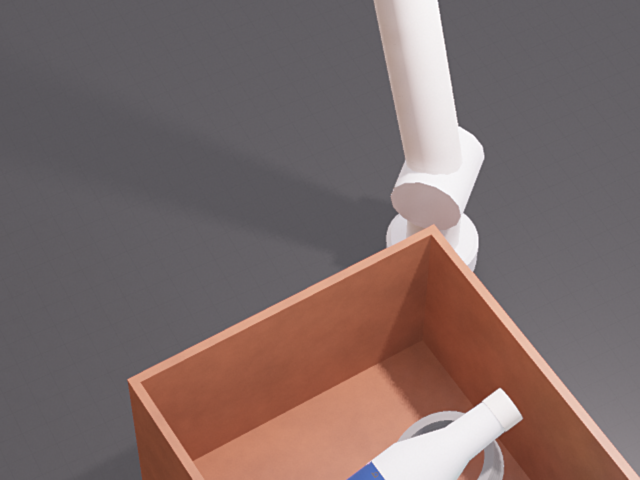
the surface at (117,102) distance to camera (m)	2.0
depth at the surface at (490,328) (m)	1.6
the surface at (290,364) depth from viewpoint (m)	1.7
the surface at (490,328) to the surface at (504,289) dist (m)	0.2
